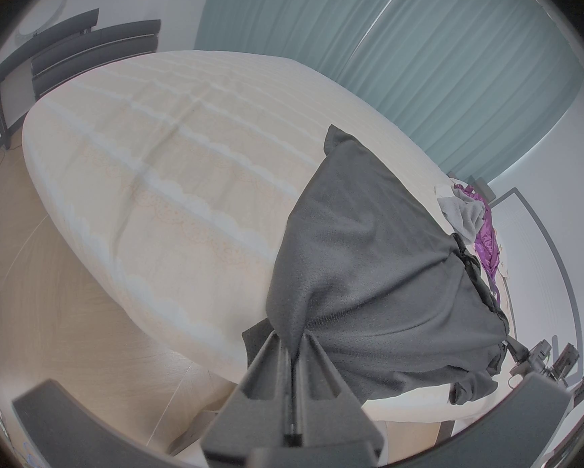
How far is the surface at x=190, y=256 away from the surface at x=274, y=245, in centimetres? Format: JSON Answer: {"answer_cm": 6}
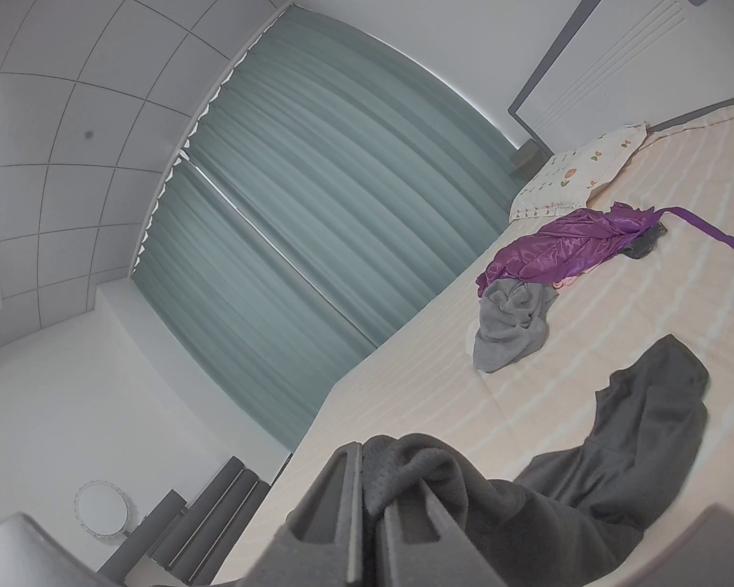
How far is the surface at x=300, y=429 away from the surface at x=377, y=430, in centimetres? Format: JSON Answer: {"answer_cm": 198}
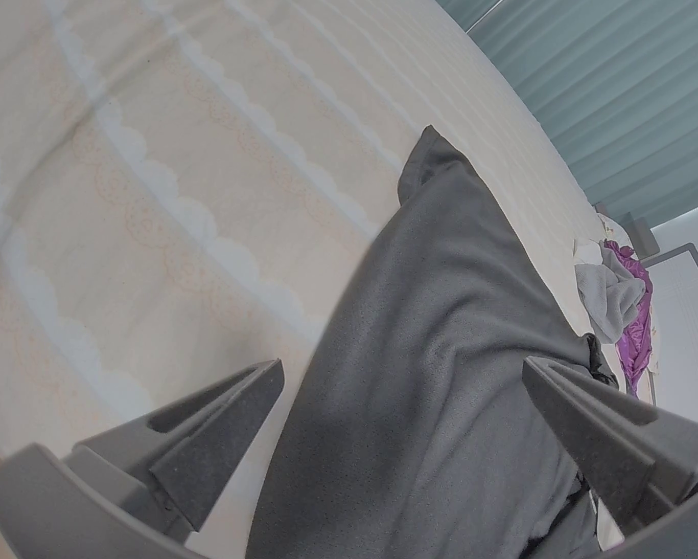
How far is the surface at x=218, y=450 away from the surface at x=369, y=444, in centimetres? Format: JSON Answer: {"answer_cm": 7}
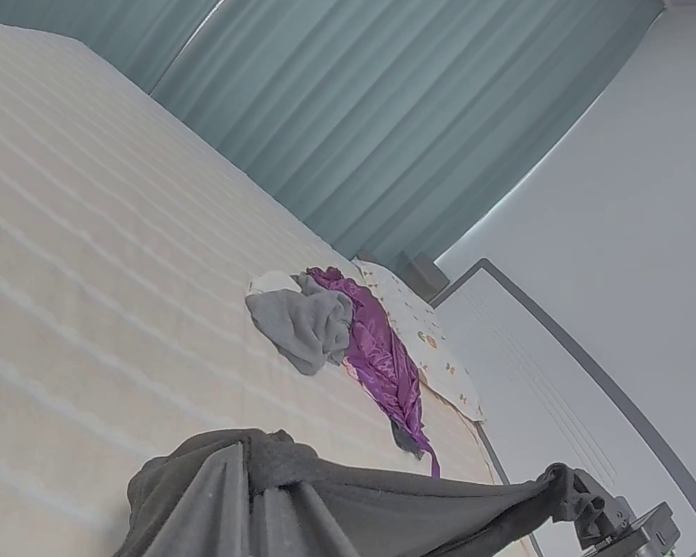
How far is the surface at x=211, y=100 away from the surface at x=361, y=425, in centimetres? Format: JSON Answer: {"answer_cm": 152}
